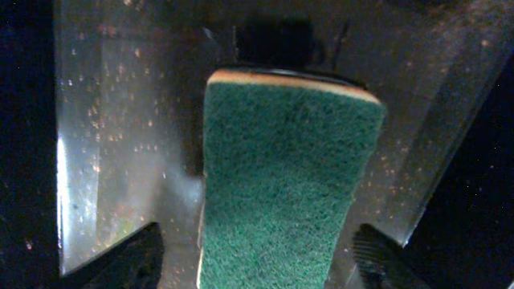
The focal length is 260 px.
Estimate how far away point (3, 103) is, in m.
0.090
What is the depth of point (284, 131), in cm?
7.9
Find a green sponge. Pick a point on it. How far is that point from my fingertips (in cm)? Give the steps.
Where the fingertips would meet: at (256, 237), depth ≈ 9.5 cm
Green sponge: at (291, 127), depth ≈ 7.8 cm
Ahead = object depth − fingertip depth = 7.8 − 9.5 = -1.7 cm
Right of the fingertips ≈ 1.1 cm
Down from the fingertips ≈ -3.9 cm
Distance = √(ahead² + right² + down²) = √((-1.7)² + 1.1² + (-3.9)²) = 4.4 cm
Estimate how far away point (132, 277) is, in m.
0.076
